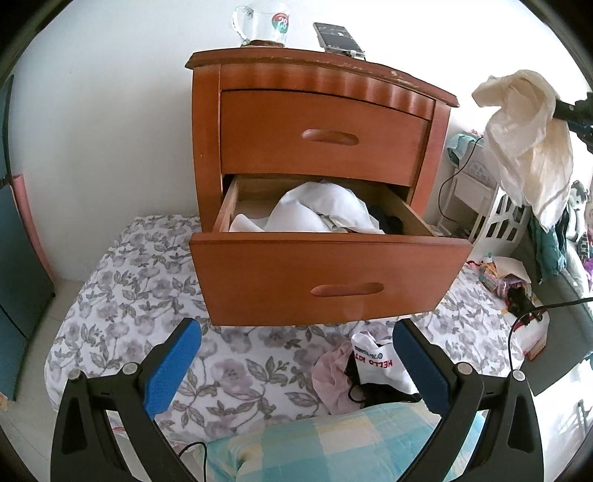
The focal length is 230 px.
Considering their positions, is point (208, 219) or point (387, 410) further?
point (208, 219)

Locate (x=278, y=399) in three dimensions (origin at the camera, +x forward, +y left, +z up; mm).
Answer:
(329, 29, -246)

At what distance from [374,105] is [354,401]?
0.502 m

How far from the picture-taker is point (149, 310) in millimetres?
434

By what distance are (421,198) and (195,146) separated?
45.5cm

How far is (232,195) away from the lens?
398mm

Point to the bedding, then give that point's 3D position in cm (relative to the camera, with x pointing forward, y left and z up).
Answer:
(364, 429), at (19.3, -7.9, -19.9)

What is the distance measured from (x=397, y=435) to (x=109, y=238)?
4.018 ft

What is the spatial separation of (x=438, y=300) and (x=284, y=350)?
0.298 metres

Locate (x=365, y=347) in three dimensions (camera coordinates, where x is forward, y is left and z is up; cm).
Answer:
(30.3, -10.2, -13.5)

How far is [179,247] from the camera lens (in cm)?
62.3

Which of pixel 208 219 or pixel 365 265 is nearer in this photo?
pixel 365 265

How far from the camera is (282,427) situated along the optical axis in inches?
9.13

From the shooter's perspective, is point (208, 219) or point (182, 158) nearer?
point (208, 219)

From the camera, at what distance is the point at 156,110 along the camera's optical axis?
54.7 cm

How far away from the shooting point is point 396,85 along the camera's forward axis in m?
0.282

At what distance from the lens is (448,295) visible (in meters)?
0.550

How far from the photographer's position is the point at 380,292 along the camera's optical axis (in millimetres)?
296
